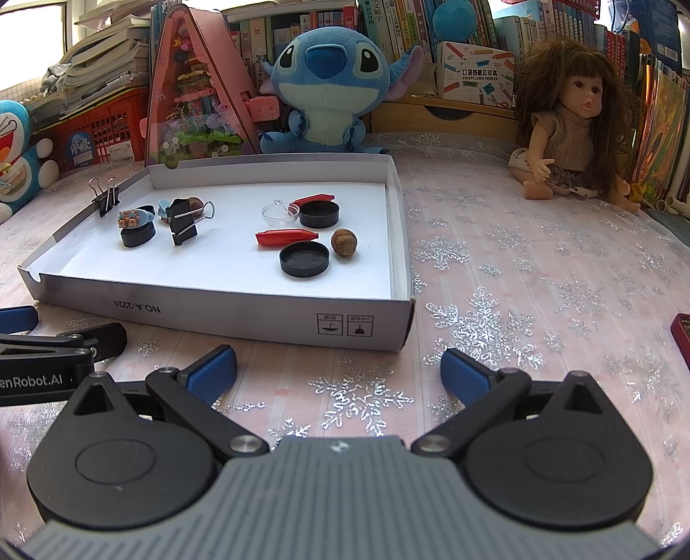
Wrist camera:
Question: Does the brown nut at (344, 242) surpass 0.8 centimeters in width?
Answer: Yes

Question: The shallow white cardboard tray at (259, 304) and the doll at (569, 129): which one is nearer to the camera? Use a full sentence.
Answer: Looking at the shallow white cardboard tray at (259, 304) and the doll at (569, 129), what sits nearer the lens is the shallow white cardboard tray.

Question: Of the blue plush at (330, 93) and the black binder clip at (183, 218), which lies nearer to the camera? Use a full sentence.
Answer: Of the black binder clip at (183, 218) and the blue plush at (330, 93), the one nearer the lens is the black binder clip.

